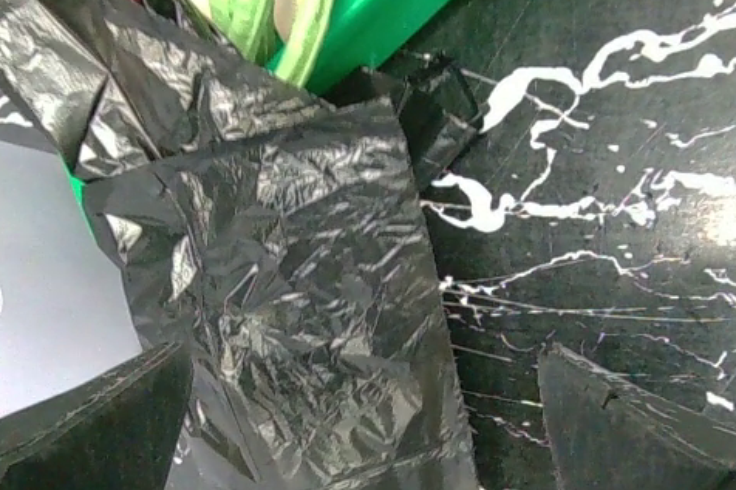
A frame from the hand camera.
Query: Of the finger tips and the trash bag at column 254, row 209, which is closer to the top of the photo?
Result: The trash bag at column 254, row 209.
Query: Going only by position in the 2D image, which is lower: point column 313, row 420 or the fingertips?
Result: Point column 313, row 420.
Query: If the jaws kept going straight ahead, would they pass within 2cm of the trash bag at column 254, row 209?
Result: No.
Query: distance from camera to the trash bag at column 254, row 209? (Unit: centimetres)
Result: 19.3cm.
